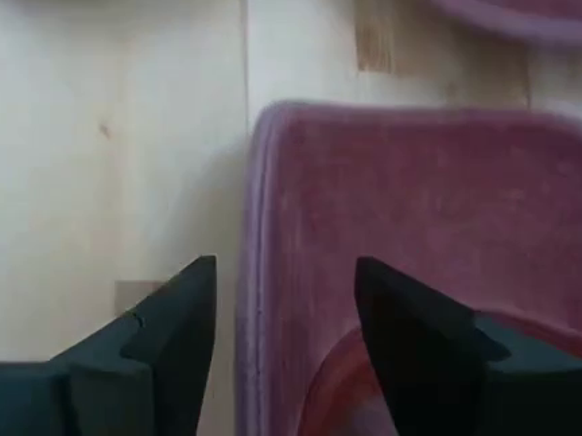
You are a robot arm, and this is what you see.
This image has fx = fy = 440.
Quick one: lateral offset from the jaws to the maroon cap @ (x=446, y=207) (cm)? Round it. 6 centimetres right, approximately.
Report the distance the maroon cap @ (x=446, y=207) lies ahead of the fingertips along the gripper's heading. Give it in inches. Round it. Approx. 2 inches.
